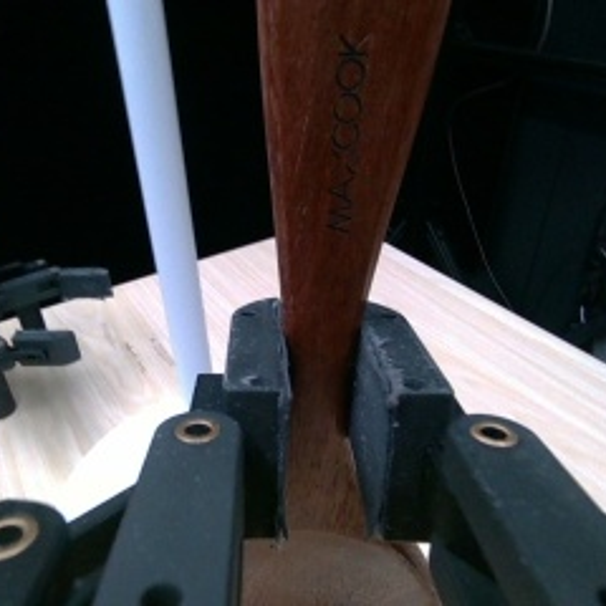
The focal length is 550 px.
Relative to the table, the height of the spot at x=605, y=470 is 0.0 centimeters.
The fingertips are 25.2 centimeters off the table.
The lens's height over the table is 32.2 centimeters.
